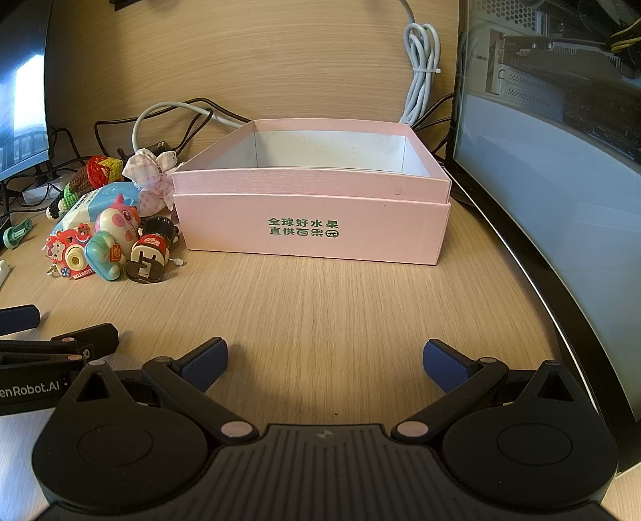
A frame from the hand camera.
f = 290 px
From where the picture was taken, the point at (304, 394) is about 13.3 cm away.
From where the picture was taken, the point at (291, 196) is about 19.6 cm away.
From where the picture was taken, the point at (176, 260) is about 20.8 cm away.
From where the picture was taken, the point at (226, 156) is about 27.4 cm away.
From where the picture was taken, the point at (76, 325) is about 15.7 cm away.
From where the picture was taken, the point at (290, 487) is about 3.8 cm away.
